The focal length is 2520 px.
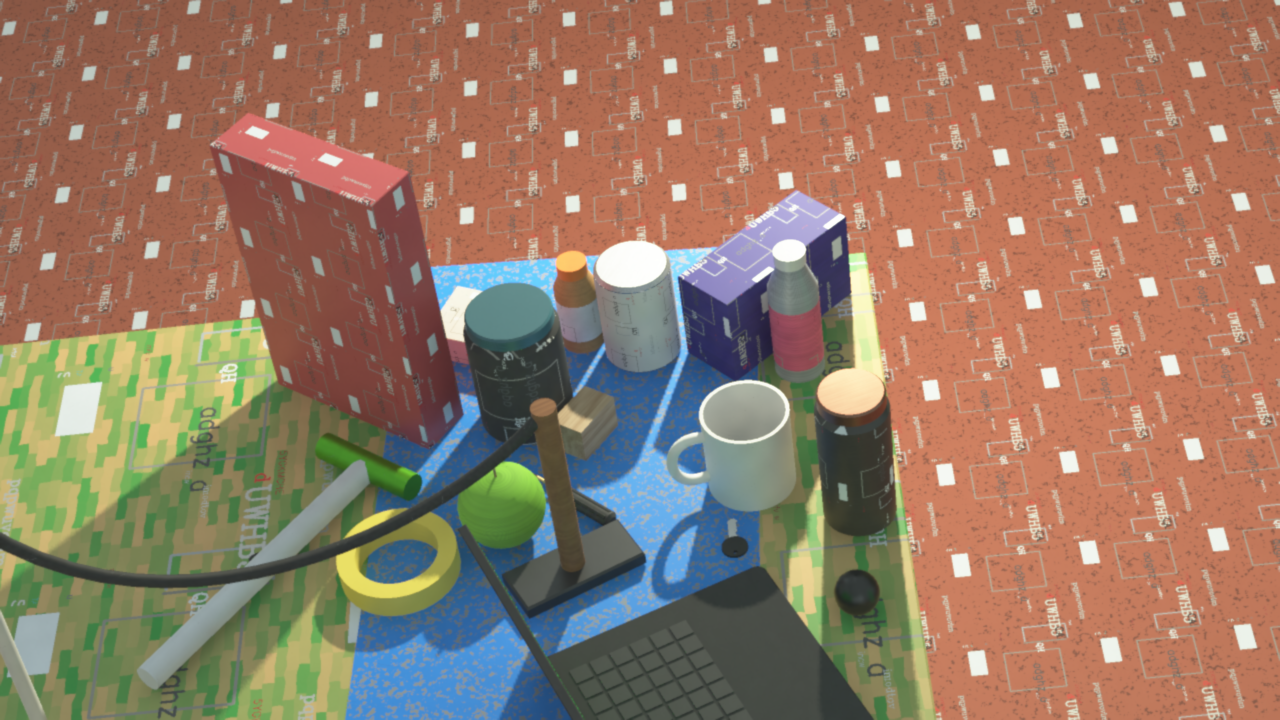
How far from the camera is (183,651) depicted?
7.213 feet

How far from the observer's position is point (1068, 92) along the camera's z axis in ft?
12.543

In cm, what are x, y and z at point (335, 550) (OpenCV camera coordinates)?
(-25.1, 15.7, 207.1)

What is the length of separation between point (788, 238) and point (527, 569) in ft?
1.371

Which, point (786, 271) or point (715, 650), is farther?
point (786, 271)

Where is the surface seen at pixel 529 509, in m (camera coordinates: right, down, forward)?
(-0.098, 0.133, 2.232)

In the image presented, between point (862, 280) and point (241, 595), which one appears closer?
point (241, 595)

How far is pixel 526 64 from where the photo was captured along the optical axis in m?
4.036

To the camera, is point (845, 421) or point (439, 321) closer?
point (845, 421)

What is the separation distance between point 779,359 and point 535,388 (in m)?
0.239

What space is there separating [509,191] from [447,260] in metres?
0.172

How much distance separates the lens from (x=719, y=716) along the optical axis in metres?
2.086

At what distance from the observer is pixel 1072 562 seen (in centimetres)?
312.9

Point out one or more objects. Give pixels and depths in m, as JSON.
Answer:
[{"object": "bottle", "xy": [795, 315], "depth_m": 2.330}]

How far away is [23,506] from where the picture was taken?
7.824 feet

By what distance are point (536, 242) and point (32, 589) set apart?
150.9cm

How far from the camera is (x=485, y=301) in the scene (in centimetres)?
231.7

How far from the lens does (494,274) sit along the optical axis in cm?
255.5
